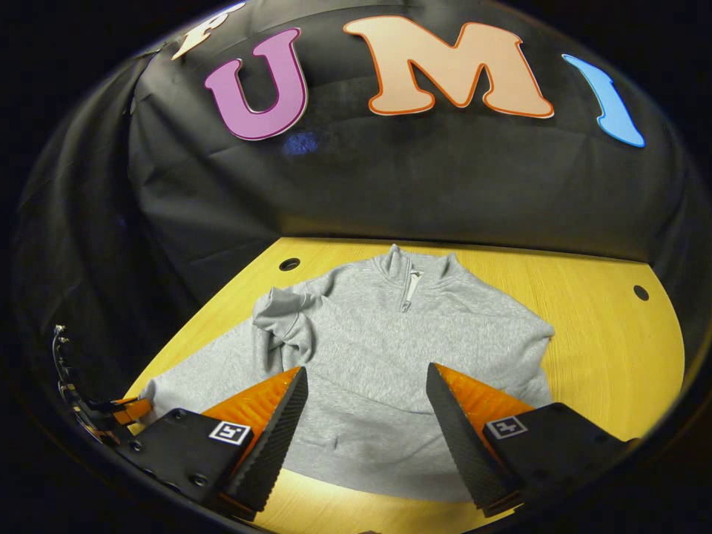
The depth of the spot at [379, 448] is 18.4 cm.
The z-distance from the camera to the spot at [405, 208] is 49.8 cm.
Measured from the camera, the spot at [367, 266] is 48.4 cm away.
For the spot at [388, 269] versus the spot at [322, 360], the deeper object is the spot at [388, 269].
